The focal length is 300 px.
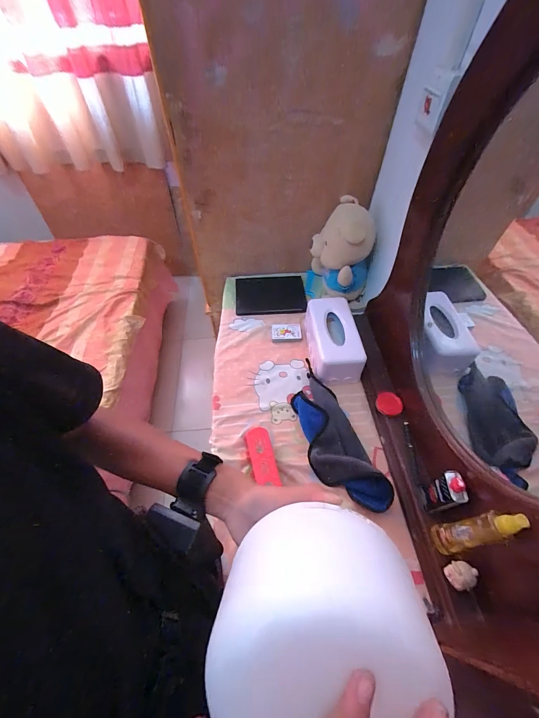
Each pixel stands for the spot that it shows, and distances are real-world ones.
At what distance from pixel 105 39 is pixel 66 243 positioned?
2.921 feet

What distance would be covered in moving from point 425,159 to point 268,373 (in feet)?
1.939

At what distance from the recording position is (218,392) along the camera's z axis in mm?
807

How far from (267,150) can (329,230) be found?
0.873 feet

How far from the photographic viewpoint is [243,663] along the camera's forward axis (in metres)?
0.207

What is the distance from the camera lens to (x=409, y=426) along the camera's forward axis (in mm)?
691

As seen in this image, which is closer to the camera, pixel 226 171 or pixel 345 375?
pixel 345 375

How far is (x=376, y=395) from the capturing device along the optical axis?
775 millimetres

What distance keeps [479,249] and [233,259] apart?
2.965ft

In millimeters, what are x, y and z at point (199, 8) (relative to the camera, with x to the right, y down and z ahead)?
(-95, -473, 400)

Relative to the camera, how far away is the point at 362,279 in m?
0.901

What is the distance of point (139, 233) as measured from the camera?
5.894ft

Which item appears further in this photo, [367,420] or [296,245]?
[296,245]

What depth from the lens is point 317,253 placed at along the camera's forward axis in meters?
0.887

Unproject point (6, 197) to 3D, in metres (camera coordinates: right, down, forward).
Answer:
(-1.369, -0.841, 1.544)

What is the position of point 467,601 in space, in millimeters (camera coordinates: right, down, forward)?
(339, 414, 506)

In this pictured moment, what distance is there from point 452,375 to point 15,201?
2180 mm

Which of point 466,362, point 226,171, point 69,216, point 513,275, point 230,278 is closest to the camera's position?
point 466,362

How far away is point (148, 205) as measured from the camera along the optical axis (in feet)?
5.522

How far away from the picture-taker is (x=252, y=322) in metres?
0.956

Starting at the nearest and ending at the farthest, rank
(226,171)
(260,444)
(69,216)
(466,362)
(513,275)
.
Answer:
(260,444), (466,362), (226,171), (513,275), (69,216)

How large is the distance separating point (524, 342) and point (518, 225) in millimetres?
858

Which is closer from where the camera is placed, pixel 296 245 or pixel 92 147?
pixel 296 245
